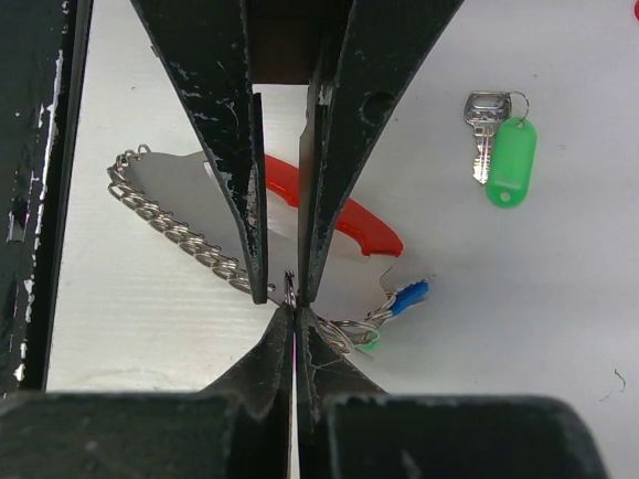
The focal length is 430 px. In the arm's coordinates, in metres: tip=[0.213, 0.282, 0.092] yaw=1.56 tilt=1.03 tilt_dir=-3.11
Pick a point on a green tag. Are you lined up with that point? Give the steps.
Green tag: pixel (515, 138)
Where the gripper would land if lowered vertically: (307, 319)
Error right in the picture ≈ 0.112 m
Error up in the picture ≈ 0.095 m
Picture right, in the arm's axes = (cos(yaw), sin(yaw)) = (cos(1.56), sin(1.56)) = (0.011, 1.000)
Picture up, in the arm's axes = (-sin(yaw), cos(yaw)) = (-1.000, 0.011)
Move = error right · picture right + error up · picture up = 0.112 · (0.011, 1.000) + 0.095 · (-1.000, 0.011) = (-0.094, 0.113) m
Goal = tip + move = (0.213, 0.282) + (-0.094, 0.113) = (0.119, 0.395) m
Distance to move = √((-0.094)² + 0.113²) = 0.147 m
Lined up (within 0.02 m)? 0.147 ≥ 0.02, so no
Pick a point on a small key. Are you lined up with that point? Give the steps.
Small key: pixel (489, 109)
Where the gripper would land if lowered vertically: (307, 319)
Error right in the picture ≈ 0.101 m
Error up in the picture ≈ 0.114 m
Picture right, in the arm's axes = (cos(yaw), sin(yaw)) = (cos(1.56), sin(1.56)) = (0.011, 1.000)
Picture up, in the arm's axes = (-sin(yaw), cos(yaw)) = (-1.000, 0.011)
Move = error right · picture right + error up · picture up = 0.101 · (0.011, 1.000) + 0.114 · (-1.000, 0.011) = (-0.113, 0.102) m
Goal = tip + move = (0.213, 0.282) + (-0.113, 0.102) = (0.100, 0.384) m
Distance to move = √((-0.113)² + 0.102²) = 0.152 m
Lined up (within 0.02 m)? 0.152 ≥ 0.02, so no
